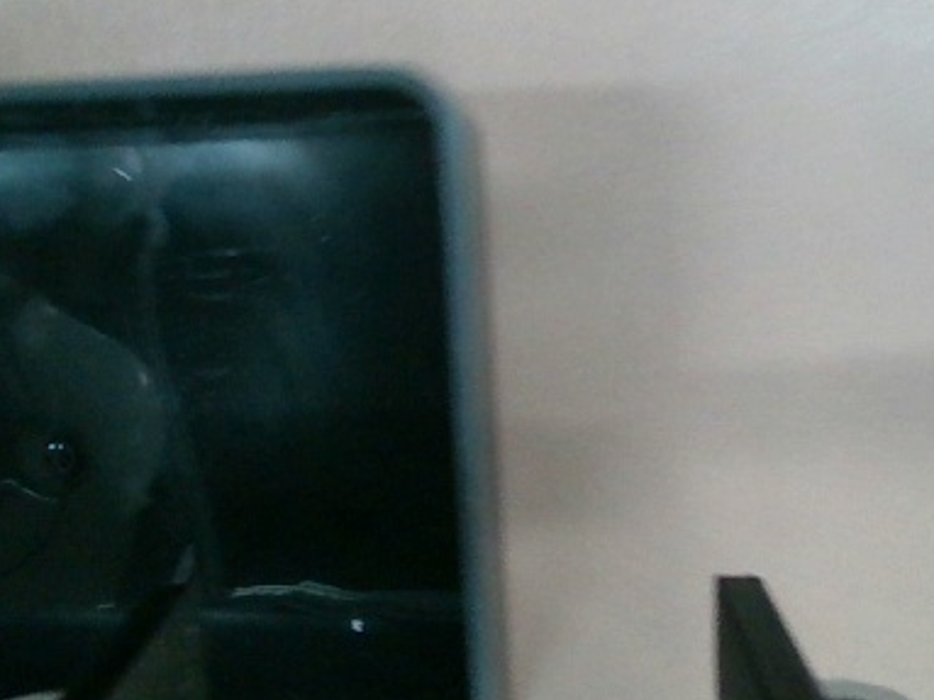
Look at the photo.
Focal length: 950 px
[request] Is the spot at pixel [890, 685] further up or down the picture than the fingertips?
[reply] down
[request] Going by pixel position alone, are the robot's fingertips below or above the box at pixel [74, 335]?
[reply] below
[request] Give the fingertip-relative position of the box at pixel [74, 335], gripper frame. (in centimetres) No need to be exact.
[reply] 13 centimeters left, 2 centimeters up, 13 centimeters forward
